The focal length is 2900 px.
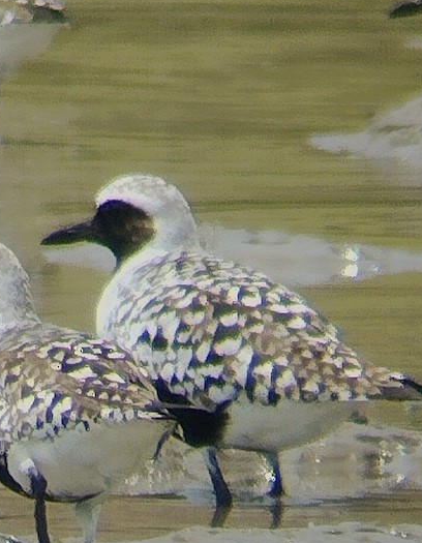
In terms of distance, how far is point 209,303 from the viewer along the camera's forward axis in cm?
736

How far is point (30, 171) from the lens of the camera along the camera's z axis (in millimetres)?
11760

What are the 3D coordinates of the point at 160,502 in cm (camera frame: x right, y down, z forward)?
(-13, 58, 726)

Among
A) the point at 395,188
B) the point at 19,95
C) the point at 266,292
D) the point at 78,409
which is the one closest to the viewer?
the point at 78,409

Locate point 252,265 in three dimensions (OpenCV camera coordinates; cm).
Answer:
(14, -2, 990)

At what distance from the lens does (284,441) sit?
7.22 m

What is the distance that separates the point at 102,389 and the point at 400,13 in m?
5.49

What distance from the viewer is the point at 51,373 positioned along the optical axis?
6.31 metres

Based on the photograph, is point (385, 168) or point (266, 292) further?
point (385, 168)

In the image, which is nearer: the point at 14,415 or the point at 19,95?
the point at 14,415

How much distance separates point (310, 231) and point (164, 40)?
4296 millimetres

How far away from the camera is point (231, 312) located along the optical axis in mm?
7327

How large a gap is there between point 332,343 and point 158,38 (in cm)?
764

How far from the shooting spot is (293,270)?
9.83m

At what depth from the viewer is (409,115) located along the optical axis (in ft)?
41.5

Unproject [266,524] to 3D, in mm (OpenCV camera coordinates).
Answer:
(134, 614, 7011)

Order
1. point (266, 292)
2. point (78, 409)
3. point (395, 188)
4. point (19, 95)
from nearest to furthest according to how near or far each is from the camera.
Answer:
point (78, 409)
point (266, 292)
point (395, 188)
point (19, 95)

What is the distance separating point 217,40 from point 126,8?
1.11 metres

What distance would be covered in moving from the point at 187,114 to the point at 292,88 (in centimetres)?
90

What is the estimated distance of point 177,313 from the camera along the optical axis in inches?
290

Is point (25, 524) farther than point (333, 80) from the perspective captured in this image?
No

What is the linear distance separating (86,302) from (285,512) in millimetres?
2314

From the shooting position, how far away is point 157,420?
6162 mm
